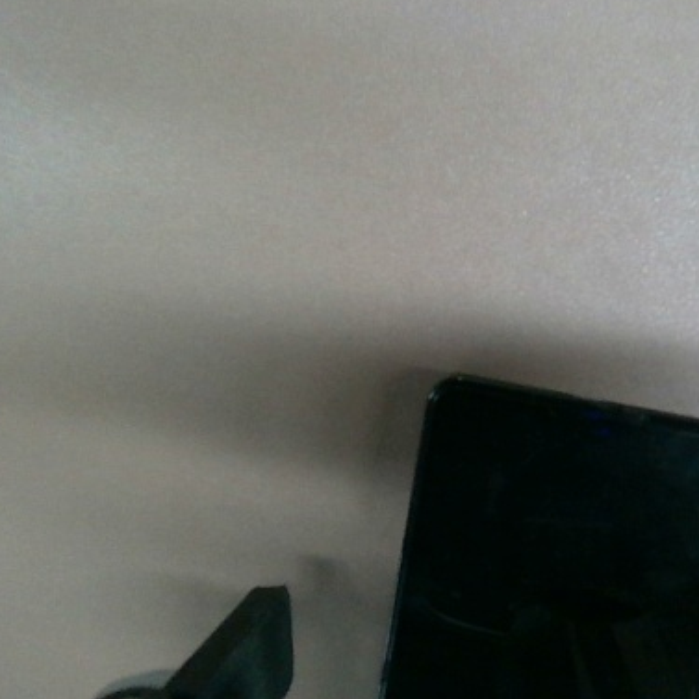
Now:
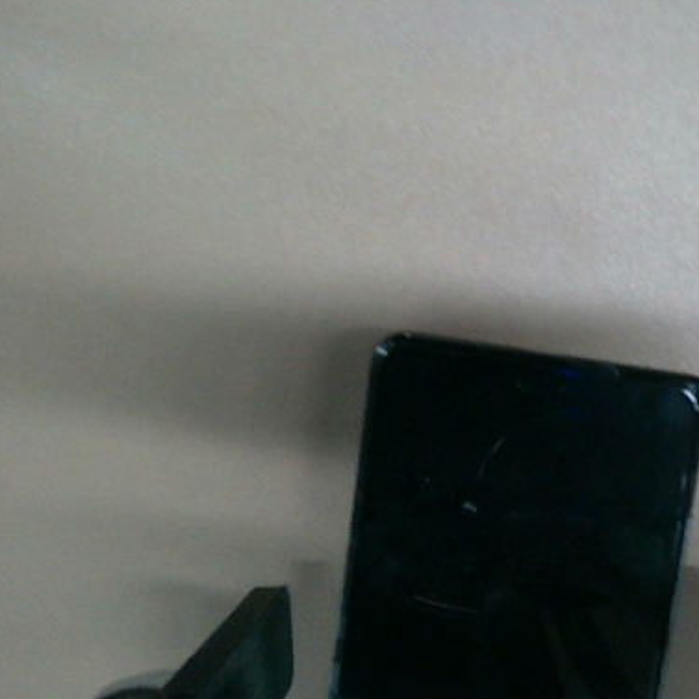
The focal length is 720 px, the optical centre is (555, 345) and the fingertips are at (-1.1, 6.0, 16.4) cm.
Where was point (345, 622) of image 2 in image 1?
[393, 644]
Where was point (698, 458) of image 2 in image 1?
out of view
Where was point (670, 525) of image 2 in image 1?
out of view
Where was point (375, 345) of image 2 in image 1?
[431, 389]
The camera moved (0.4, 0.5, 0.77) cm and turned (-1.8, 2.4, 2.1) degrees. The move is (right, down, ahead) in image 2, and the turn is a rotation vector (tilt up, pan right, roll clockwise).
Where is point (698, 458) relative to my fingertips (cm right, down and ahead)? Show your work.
Same point in image 1: out of view, so can't triangulate
Depth by eye ≈ 15.0 cm
Right of the camera = (x - centre x) * depth / focal length = (698 - 555) * 15.0 / 720 = 3.0 cm
Down from the camera = (y - centre y) * depth / focal length = (458 - 345) * 15.0 / 720 = 2.4 cm
From the fingertips = (right, down, depth) - fingertips = (3.0, 2.4, 15.0) - (-1.1, 6.0, 16.4) = (4.1, -3.6, -1.4) cm
Between the fingers? no
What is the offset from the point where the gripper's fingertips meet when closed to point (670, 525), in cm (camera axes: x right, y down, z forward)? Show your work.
Same point in image 1: out of view, so can't triangulate
Depth by eye ≈ 15.0 cm
Right of the camera = (x - centre x) * depth / focal length = (670 - 555) * 15.0 / 720 = 2.4 cm
Down from the camera = (y - centre y) * depth / focal length = (525 - 345) * 15.0 / 720 = 3.8 cm
From the fingertips = (right, down, depth) - fingertips = (2.4, 3.8, 15.0) - (-1.1, 6.0, 16.4) = (3.5, -2.2, -1.4) cm
Between the fingers? no
